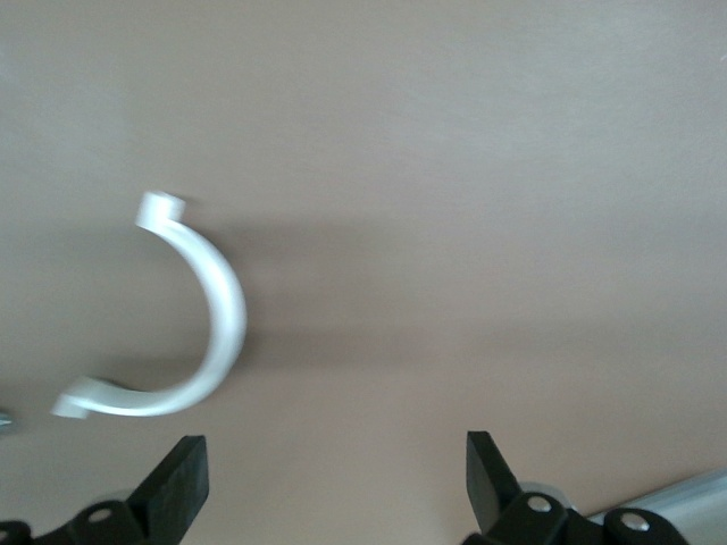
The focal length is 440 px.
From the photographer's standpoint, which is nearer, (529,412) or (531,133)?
(531,133)

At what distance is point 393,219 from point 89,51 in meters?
0.243

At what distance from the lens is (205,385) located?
354 mm

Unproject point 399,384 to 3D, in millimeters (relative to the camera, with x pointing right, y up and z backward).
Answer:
(27, -90, -369)

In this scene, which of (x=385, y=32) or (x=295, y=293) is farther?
(x=295, y=293)

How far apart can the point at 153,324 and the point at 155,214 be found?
9.1 cm

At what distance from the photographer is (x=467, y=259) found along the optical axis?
13.51 inches

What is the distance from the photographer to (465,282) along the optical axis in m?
0.348

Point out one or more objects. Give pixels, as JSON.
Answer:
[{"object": "ring", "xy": [216, 318]}]

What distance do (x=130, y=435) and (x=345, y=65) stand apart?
0.350 meters

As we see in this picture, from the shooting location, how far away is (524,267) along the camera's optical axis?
1.133ft

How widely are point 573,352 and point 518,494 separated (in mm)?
286

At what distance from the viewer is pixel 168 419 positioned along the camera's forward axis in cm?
37.4

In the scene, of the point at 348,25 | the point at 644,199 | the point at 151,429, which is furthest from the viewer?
the point at 151,429

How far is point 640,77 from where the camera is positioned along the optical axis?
312 millimetres

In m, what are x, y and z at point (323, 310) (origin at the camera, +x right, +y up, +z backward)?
(-0.035, -0.026, -0.352)

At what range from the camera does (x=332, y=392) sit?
14.59 inches

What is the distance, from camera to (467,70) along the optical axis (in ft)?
1.013
